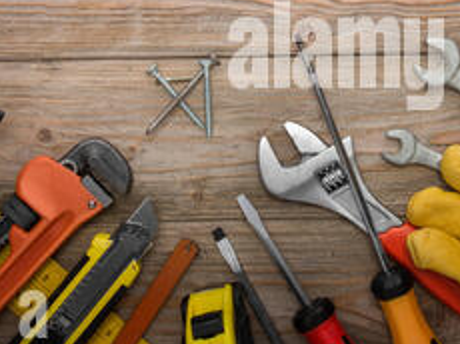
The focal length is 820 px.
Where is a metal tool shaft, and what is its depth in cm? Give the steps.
Location: (345, 161)
Endpoints: (297, 39), (387, 271)
Span in pixels = √((387 - 297)² + (271 - 39)²) = 249 px
True span ≈ 15.3 cm
Depth = focal length · true span / span in pixels = 820 · 15.3 / 249 = 50.4 cm
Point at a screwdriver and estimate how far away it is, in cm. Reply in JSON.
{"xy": [389, 275], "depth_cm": 49.5}
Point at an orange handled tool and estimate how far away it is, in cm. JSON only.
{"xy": [35, 233], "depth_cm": 49.3}
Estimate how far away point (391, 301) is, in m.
0.49
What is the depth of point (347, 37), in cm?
51.6
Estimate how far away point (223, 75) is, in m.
0.52
